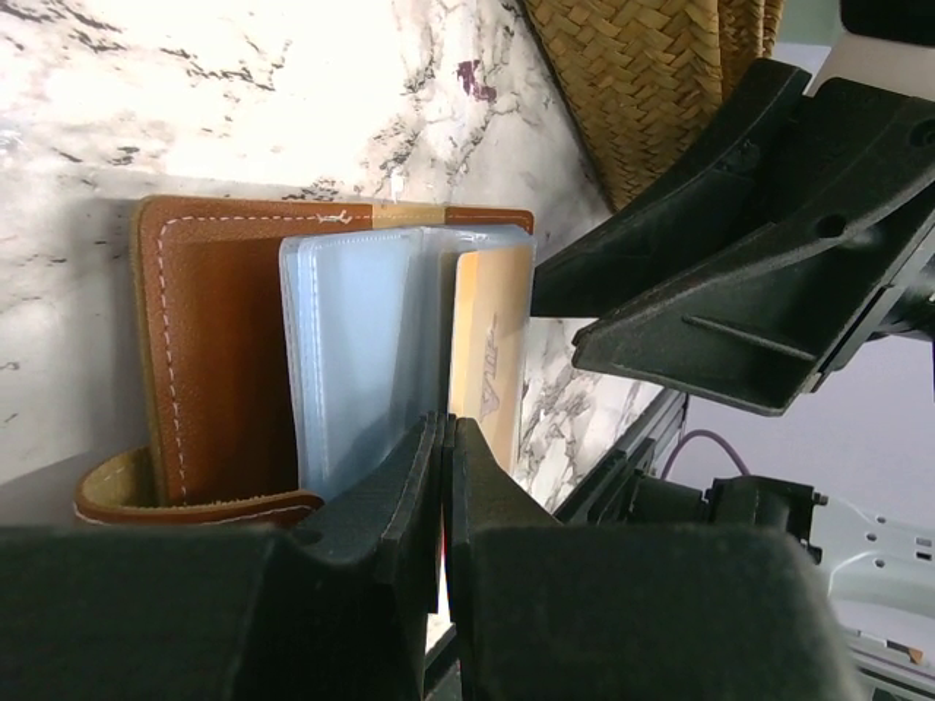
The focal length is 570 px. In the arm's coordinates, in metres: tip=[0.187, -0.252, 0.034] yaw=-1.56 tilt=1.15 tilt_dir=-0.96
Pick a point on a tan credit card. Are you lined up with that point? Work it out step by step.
Tan credit card: pixel (494, 278)
Where the gripper would land if lowered straight down: (370, 411)
Offset right in the image ≈ 0.031 m
Offset up in the image ≈ 0.034 m
Image right, in the arm's axes = (cos(yaw), sin(yaw)) = (cos(-1.56), sin(-1.56)) = (0.011, -1.000)
Image up, in the arm's axes = (-sin(yaw), cos(yaw)) = (1.000, 0.011)
Move = offset right × image right + offset up × image up = 0.031 × (0.011, -1.000) + 0.034 × (1.000, 0.011) = (0.034, -0.031) m
Goal = tip + move = (0.187, -0.252) + (0.034, -0.031) = (0.221, -0.283) m
Length of the move = √(0.034² + (-0.031)²) = 0.046 m
Lined up (within 0.02 m)? 0.046 ≥ 0.02, so no
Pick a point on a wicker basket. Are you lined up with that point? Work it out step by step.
Wicker basket: pixel (645, 69)
Where the gripper would land if lowered straight down: (370, 411)
Offset right in the image ≈ 0.104 m
Offset up in the image ≈ 0.096 m
Image right, in the arm's axes = (cos(yaw), sin(yaw)) = (cos(-1.56), sin(-1.56)) = (0.011, -1.000)
Image up, in the arm's axes = (-sin(yaw), cos(yaw)) = (1.000, 0.011)
Move = offset right × image right + offset up × image up = 0.104 × (0.011, -1.000) + 0.096 × (1.000, 0.011) = (0.097, -0.103) m
Goal = tip + move = (0.187, -0.252) + (0.097, -0.103) = (0.284, -0.355) m
Length of the move = √(0.097² + (-0.103)²) = 0.141 m
Lined up (within 0.02 m)? 0.141 ≥ 0.02, so no
